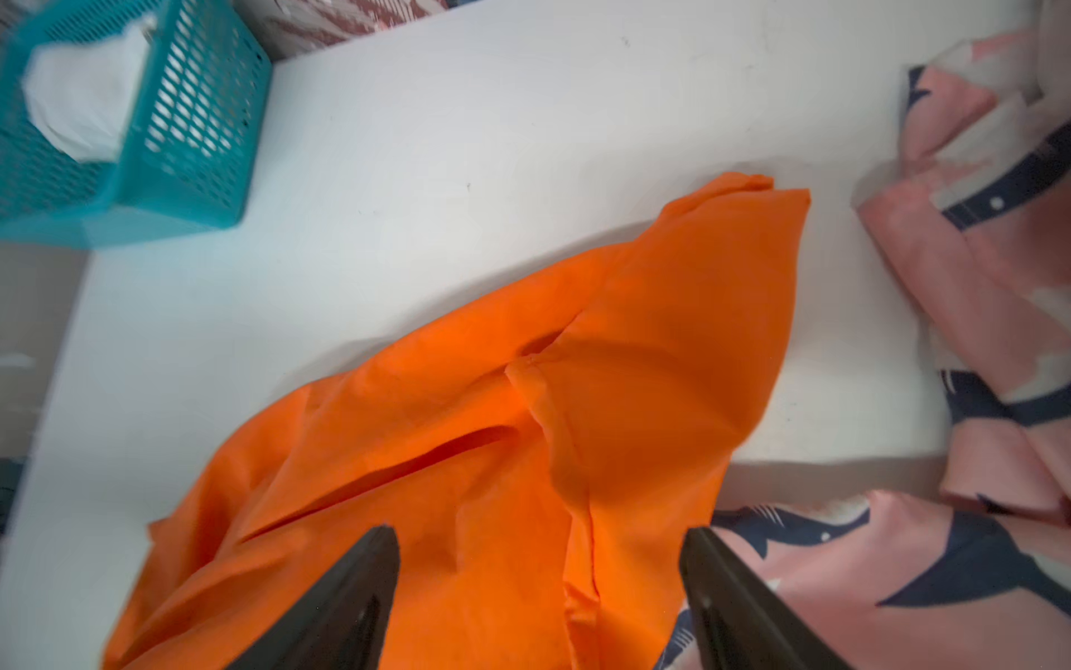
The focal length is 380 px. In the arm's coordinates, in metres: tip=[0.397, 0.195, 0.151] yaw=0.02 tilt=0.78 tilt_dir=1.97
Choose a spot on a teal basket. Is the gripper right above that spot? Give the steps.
Teal basket: at (176, 185)
Going straight down, the gripper lands at: (620, 482)
Gap right in the image ≈ -0.358 m
Gap up in the image ≈ 0.218 m
Image right, in the arm's axes = (cos(yaw), sin(yaw)) = (cos(0.02), sin(0.02)) = (1.000, 0.020)
Image up, in the arm's axes = (-sin(yaw), cos(yaw)) = (-0.020, 1.000)
Move = gap right × image right + gap up × image up = -0.358 × (1.000, 0.020) + 0.218 × (-0.020, 1.000) = (-0.362, 0.211) m
Target = tip + move = (0.397, 0.195) + (-0.362, 0.211) = (0.035, 0.406) m
Distance to move = √((-0.362)² + 0.211²) = 0.419 m
Lined up (within 0.02 m)? 0.419 ≥ 0.02, so no
